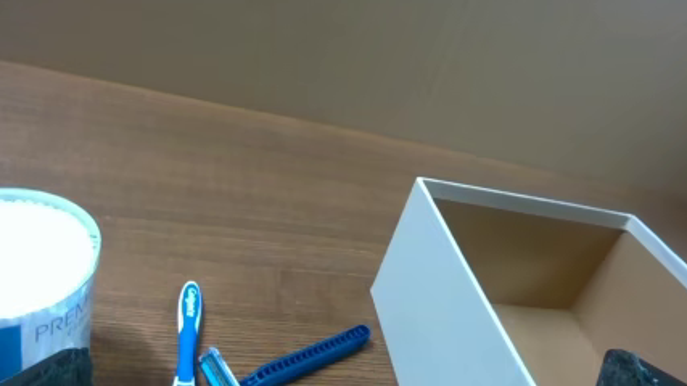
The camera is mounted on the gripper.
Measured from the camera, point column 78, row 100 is 51.3 centimeters away.
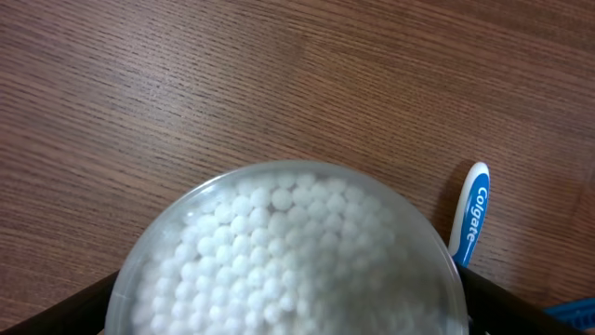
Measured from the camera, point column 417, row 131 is 15.1 centimeters away.
